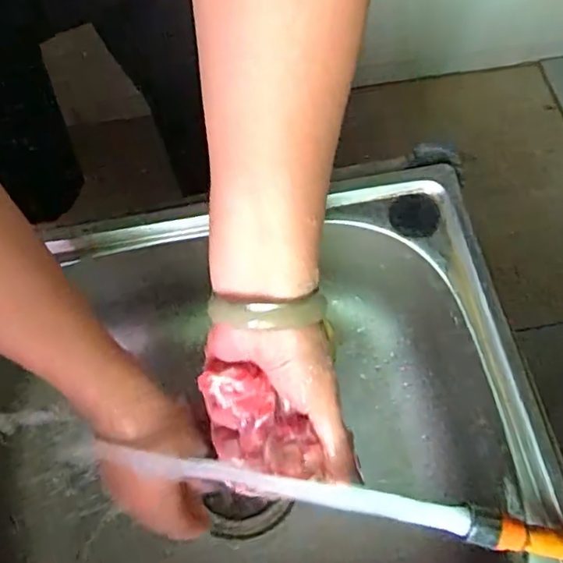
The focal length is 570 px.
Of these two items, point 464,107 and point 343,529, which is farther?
point 464,107

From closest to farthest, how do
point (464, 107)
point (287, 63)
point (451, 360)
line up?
point (287, 63) → point (451, 360) → point (464, 107)

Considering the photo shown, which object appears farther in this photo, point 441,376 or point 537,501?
point 441,376

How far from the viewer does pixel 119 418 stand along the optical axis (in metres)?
0.354

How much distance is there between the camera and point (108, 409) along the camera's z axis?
35.2 cm

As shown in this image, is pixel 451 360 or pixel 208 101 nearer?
pixel 208 101

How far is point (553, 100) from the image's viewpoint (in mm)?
1317

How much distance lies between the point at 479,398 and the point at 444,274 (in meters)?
0.093

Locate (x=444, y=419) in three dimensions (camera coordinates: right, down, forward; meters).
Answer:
(0.138, 0.117, 0.482)

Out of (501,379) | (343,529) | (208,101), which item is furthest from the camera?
(343,529)

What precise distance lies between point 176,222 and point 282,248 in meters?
0.156

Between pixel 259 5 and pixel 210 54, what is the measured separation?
0.041 meters

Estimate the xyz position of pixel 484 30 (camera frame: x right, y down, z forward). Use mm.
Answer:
(449, -554, 1258)

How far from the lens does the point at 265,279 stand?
31.2cm

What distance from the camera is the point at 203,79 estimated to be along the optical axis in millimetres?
301

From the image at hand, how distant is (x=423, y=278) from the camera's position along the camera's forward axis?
0.448m

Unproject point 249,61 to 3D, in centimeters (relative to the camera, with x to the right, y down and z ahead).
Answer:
(-1.5, -10.7, 27.6)

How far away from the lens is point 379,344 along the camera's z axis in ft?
1.761

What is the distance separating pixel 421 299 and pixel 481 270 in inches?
2.39

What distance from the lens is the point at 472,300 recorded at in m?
0.414

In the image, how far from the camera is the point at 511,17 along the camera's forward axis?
1234 mm

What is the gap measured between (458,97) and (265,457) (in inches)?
47.22

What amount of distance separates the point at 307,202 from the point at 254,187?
2.9 centimetres
